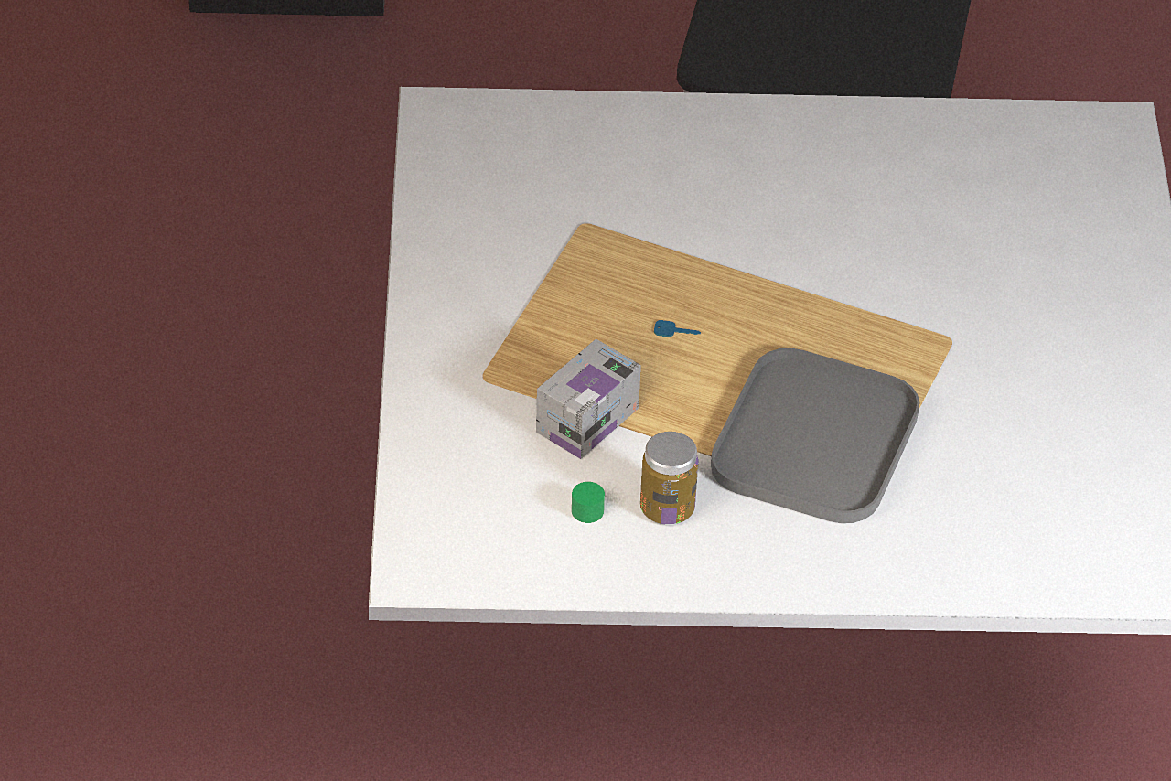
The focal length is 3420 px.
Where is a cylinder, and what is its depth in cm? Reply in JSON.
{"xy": [587, 502], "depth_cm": 414.6}
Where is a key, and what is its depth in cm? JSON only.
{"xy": [671, 328], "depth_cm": 439.9}
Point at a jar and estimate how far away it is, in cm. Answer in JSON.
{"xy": [669, 478], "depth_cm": 410.3}
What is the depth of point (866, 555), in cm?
414.0
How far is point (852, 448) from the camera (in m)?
4.258
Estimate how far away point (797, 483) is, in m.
4.214
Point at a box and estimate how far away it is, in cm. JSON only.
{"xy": [587, 398], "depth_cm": 420.1}
